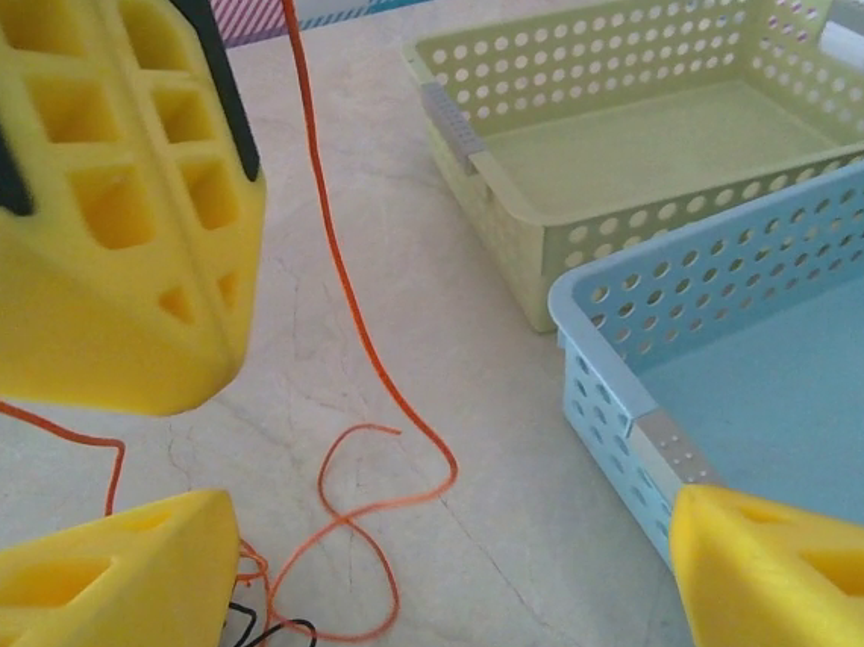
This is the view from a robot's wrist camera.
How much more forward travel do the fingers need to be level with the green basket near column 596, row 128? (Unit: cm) 38.7 centimeters.
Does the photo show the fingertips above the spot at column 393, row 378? No.
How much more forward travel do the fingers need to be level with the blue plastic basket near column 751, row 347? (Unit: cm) 18.5 centimeters.
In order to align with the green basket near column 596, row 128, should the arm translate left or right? Right.
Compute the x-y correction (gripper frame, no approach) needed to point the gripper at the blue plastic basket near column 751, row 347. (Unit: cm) Right: 15.0 centimeters, then down: 8.0 centimeters.
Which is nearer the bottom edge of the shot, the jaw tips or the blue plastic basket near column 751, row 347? The jaw tips.
